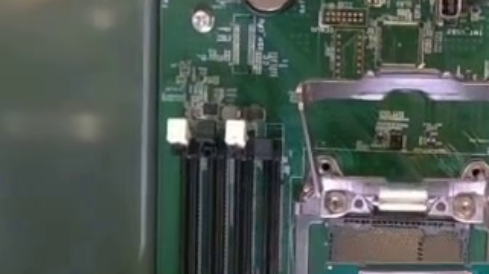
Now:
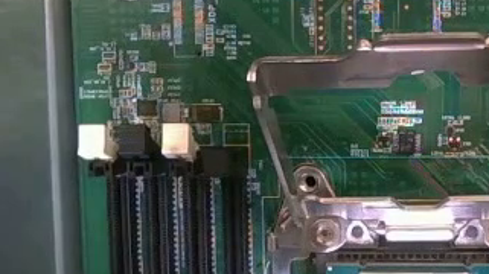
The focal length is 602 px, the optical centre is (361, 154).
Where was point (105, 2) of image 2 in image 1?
[185, 32]
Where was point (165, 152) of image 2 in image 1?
[227, 141]
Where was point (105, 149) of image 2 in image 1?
[186, 136]
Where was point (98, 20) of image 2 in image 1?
[178, 45]
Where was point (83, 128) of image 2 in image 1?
[170, 120]
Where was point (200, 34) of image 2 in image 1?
[251, 58]
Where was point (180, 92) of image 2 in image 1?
[235, 98]
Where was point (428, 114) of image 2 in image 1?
[413, 121]
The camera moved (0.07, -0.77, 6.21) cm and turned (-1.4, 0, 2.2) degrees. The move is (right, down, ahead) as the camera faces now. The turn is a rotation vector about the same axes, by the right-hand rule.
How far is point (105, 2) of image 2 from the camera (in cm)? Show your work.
In image 1: (185, 32)
Lens distortion: small
Without the rotation = (185, 32) rotated by (1.4, 0, -2.2) degrees = (179, 24)
Shift in x = 179 - 105 = 74 px
Pixels from centre = 179 - 361 = -182 px
Depth = (focal length * move right - pixels from centre * move ahead) / shift = (602 * 0.07 - (-182) * 6.21) / 74 = (42.14 - (-1130.22)) / 74 = 1172.36 / 74 = 15.8 cm
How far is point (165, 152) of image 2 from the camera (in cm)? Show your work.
In image 1: (227, 141)
Lens distortion: small
Without the rotation = (227, 141) rotated by (1.4, 0, -2.2) degrees = (226, 131)
Shift in x = 226 - 165 = 61 px
Pixels from centre = 226 - 361 = -135 px
Depth = (focal length * move right - pixels from centre * move ahead) / shift = (602 * 0.07 - (-135) * 6.21) / 61 = (42.14 - (-838.35)) / 61 = 880.49 / 61 = 14.4 cm
